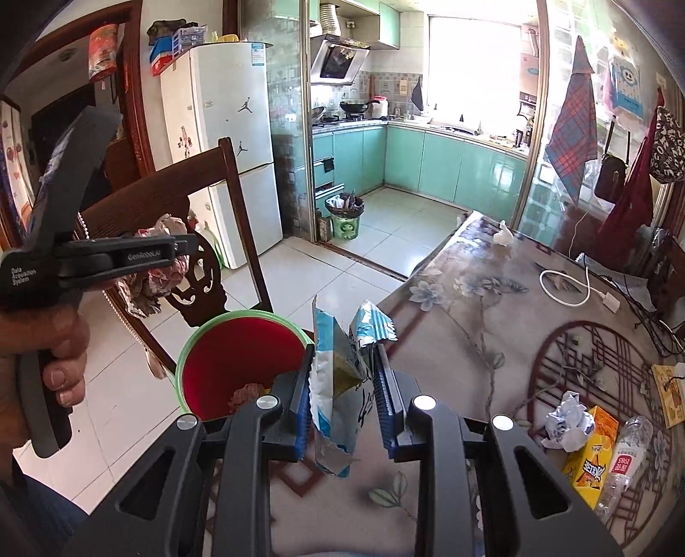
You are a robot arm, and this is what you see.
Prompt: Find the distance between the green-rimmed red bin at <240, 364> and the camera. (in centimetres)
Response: 52.5

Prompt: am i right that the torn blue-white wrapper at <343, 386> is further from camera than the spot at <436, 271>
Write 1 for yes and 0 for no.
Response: 0

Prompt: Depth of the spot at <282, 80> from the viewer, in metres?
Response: 1.261

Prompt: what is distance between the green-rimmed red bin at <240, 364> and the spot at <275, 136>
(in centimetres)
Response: 166.1

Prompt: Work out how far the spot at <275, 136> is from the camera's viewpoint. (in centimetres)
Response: 159.9

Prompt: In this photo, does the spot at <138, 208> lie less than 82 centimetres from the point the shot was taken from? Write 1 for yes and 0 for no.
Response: 1

